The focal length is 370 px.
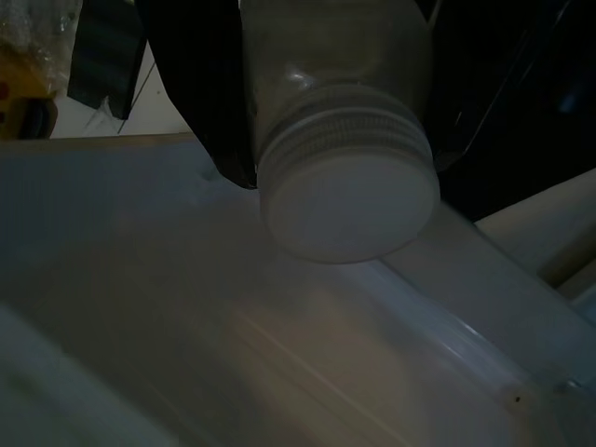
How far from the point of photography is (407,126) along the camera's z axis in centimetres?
6.4

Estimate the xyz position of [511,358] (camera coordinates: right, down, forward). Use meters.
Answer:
(0.204, 0.122, 0.348)

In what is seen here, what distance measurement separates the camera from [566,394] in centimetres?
33.1

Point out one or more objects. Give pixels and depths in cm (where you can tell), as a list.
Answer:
- white screw cap (348, 205): 6.5 cm
- clear bottle (341, 141)

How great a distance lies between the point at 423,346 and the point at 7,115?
2.618ft

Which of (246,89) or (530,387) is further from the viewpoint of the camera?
(530,387)

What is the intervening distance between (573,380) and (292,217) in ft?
1.292

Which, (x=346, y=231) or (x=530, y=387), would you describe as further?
(x=530, y=387)

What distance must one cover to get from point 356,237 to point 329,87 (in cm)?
2.8

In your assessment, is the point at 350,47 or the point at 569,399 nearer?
the point at 350,47

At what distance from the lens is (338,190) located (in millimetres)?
63

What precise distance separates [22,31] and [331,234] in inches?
31.78

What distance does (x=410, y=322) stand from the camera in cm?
35.0

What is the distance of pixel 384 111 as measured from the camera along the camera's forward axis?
63 millimetres

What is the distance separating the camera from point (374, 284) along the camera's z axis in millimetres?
355

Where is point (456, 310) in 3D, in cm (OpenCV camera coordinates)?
(15.0, 7.6, 34.7)

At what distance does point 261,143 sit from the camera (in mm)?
70

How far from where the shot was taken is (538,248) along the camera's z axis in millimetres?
602
